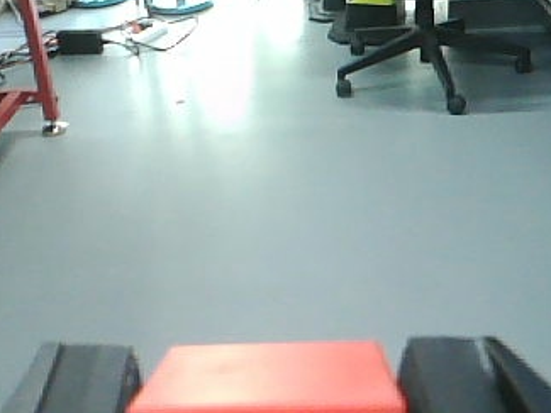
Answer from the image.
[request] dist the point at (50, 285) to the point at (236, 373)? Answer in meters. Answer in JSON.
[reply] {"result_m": 1.88}
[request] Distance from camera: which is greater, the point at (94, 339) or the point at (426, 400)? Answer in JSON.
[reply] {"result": "point at (94, 339)"}
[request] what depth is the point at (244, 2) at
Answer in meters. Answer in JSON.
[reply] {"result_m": 3.54}
